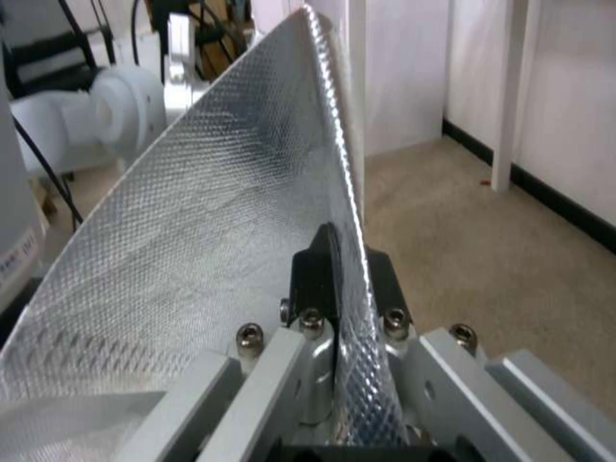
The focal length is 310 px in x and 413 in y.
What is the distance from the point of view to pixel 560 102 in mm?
867

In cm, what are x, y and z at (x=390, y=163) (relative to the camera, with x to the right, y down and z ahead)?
(35.9, -22.7, 134.9)

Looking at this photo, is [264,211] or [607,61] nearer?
[264,211]

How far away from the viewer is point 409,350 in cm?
8.9

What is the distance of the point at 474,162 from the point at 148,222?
1.306 metres

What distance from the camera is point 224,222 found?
175 millimetres

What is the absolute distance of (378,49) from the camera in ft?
4.065

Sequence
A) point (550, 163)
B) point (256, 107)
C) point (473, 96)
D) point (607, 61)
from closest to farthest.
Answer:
point (256, 107)
point (607, 61)
point (550, 163)
point (473, 96)

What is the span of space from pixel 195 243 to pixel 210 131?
47 mm

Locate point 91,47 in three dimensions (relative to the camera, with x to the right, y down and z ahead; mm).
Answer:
(-1293, -837, 1848)

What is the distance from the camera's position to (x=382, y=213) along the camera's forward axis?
1096mm

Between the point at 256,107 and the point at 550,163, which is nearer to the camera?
the point at 256,107

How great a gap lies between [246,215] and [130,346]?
0.080 meters

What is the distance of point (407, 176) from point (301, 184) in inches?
45.48

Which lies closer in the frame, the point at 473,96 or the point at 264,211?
the point at 264,211

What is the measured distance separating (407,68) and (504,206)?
58.1 cm

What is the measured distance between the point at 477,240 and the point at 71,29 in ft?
7.393

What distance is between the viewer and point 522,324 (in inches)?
27.23

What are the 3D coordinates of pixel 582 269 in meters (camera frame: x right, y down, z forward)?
(0.691, 0.067, 0.771)

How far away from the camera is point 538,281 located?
770 mm

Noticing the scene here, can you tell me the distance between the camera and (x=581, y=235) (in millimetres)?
850

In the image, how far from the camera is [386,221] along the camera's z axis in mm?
1056

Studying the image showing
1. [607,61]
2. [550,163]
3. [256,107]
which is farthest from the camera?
[550,163]
